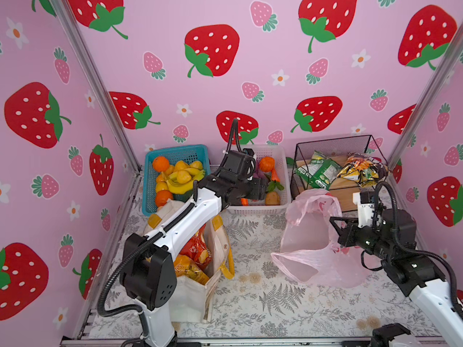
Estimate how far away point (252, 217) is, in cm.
106.9
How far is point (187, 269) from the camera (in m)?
0.786
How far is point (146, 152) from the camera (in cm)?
120.0
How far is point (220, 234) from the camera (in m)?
0.790
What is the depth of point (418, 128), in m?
1.082
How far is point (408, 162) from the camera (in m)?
1.159
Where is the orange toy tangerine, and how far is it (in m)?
(161, 164), 1.149 m
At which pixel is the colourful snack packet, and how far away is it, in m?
(366, 170), 0.924 m
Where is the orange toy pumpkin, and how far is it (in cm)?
(267, 164), 117.0 cm
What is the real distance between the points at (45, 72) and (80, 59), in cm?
13.3
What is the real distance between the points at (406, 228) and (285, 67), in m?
0.676
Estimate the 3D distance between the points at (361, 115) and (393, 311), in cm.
73.6
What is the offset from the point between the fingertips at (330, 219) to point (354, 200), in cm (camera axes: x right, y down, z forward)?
3.7, -5.5, -7.8
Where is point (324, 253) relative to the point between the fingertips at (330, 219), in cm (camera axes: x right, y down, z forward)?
-3.2, 8.8, -4.9
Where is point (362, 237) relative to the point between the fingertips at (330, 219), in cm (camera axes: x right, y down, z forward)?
4.5, 3.5, -11.1
